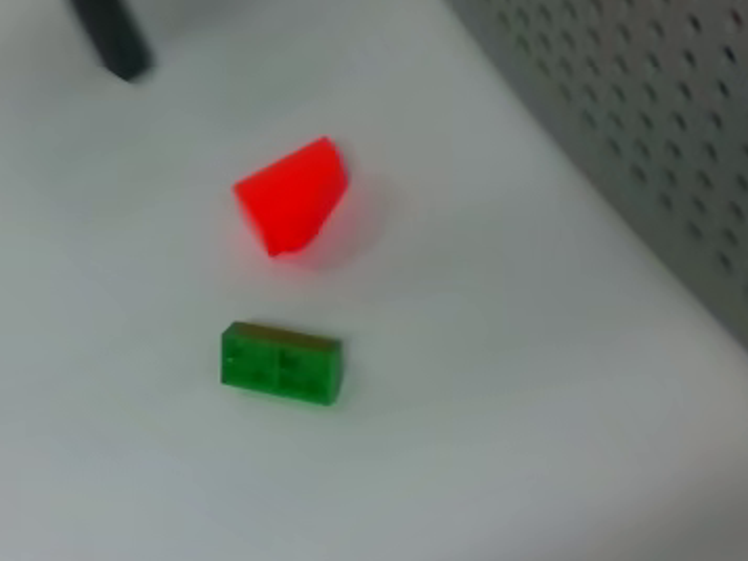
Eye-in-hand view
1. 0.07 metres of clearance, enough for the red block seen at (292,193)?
yes
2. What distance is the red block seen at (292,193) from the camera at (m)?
0.362
